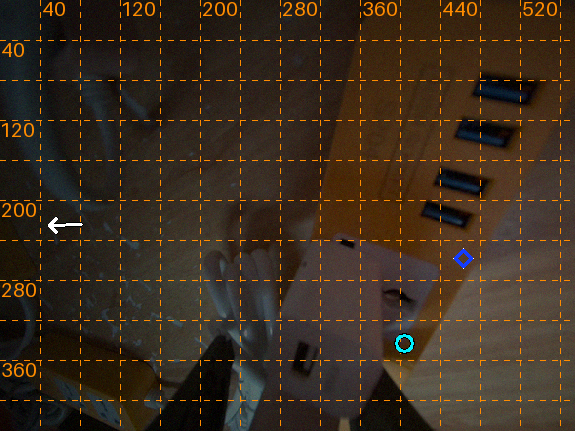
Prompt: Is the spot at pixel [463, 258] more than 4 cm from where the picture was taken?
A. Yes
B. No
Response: A

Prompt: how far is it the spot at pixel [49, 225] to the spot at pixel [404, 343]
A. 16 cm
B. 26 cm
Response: B

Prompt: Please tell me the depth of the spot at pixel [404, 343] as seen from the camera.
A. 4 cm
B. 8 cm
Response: B

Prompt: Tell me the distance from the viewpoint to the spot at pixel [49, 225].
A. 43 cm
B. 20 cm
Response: B

